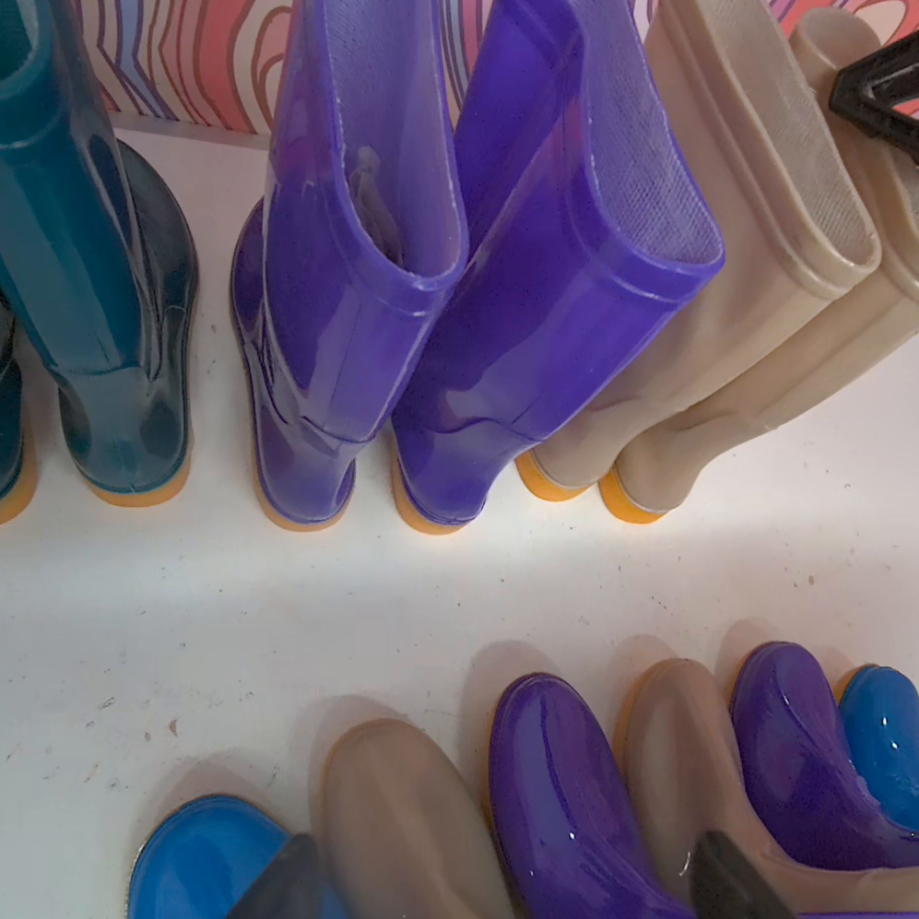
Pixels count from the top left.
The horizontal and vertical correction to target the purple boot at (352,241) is 3.9 cm to the left and 7.6 cm up.
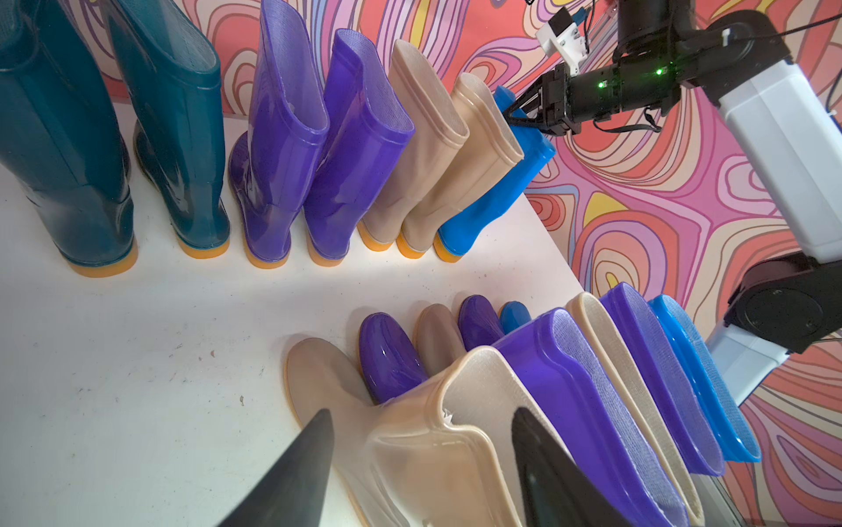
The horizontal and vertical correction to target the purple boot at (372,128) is 4.6 cm to the left and 6.5 cm up.
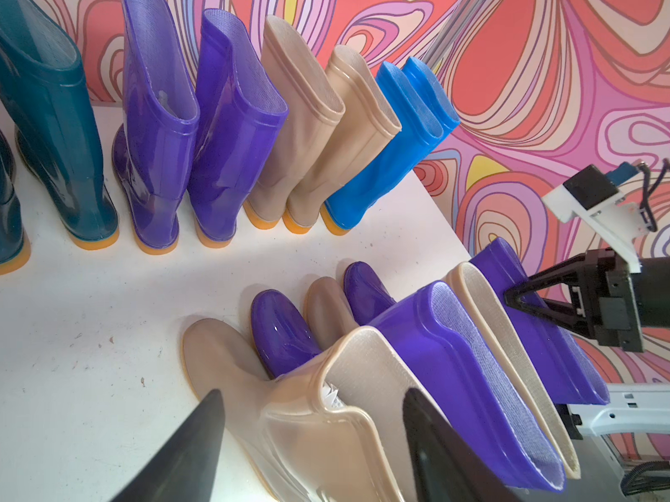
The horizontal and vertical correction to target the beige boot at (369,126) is 7.4 cm to the right and 5.3 cm up.
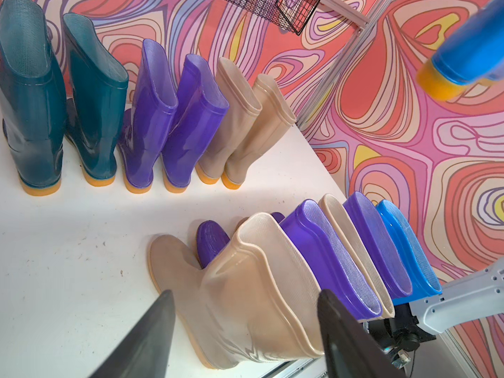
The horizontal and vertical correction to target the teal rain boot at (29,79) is 25.1 cm to the left and 5.1 cm up.
